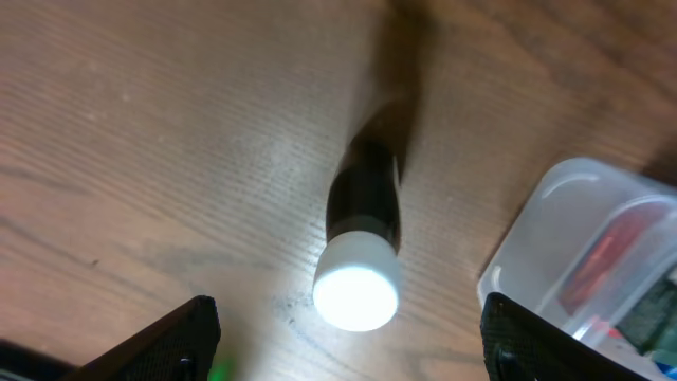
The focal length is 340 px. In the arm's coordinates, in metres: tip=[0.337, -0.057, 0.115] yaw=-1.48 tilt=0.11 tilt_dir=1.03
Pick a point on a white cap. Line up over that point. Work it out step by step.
White cap: pixel (355, 287)
Where the gripper would land: (342, 278)
Error right in the picture ≈ 0.005 m
Error up in the picture ≈ -0.003 m
Picture right, in the arm's axes = (cos(yaw), sin(yaw)) = (cos(-1.48), sin(-1.48)) = (0.091, -0.996)
Picture up, in the arm's axes = (-sin(yaw), cos(yaw)) = (0.996, 0.091)
Move = error right × picture right + error up × picture up = 0.005 × (0.091, -0.996) + (-0.003) × (0.996, 0.091) = (-0.003, -0.005) m
Target = tip + move = (0.337, -0.057) + (-0.003, -0.005) = (0.334, -0.062) m
Length of the move = √((-0.003)² + (-0.005)²) = 0.006 m
Lined up to begin with (within 0.02 m)? 0.006 < 0.02, so yes
